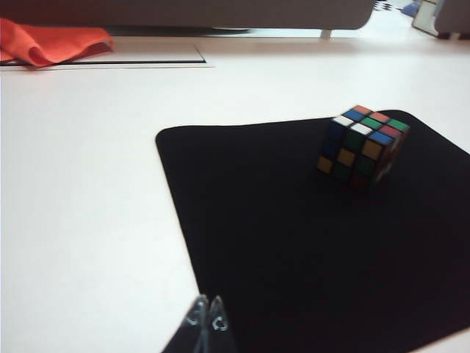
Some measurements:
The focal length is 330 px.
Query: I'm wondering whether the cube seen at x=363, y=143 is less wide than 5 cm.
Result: no
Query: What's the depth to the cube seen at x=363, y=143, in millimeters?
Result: 302 mm
